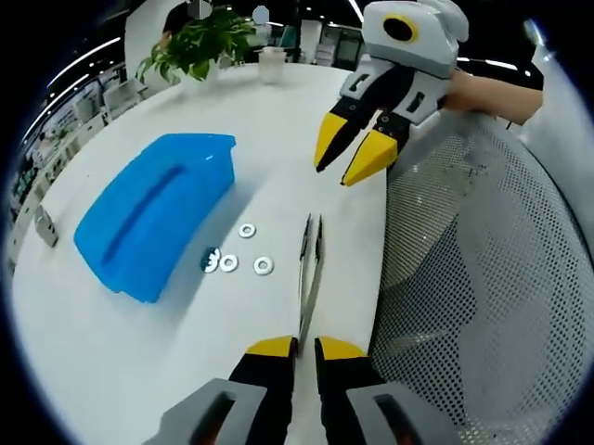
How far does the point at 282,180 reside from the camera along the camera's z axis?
0.670ft

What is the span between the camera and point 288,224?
6.80 inches

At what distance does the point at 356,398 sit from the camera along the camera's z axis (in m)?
0.047

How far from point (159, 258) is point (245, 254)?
0.071 m

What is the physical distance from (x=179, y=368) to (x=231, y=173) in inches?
7.25

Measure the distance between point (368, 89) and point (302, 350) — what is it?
0.203 meters

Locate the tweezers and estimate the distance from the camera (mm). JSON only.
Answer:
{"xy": [316, 275], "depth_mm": 149}

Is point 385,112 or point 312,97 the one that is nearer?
point 385,112

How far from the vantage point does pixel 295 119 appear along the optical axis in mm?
303

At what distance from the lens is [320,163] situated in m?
0.139

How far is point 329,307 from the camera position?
5.38 inches

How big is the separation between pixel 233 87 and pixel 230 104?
0.216m

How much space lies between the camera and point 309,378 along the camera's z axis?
10.7cm

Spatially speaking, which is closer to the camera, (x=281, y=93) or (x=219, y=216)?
(x=219, y=216)

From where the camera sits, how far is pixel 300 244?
0.163 metres

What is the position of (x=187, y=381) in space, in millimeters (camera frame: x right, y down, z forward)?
(-86, 99, 92)

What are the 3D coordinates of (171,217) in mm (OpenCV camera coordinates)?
(-101, -18, 118)

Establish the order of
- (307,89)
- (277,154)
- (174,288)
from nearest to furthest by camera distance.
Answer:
1. (174,288)
2. (277,154)
3. (307,89)
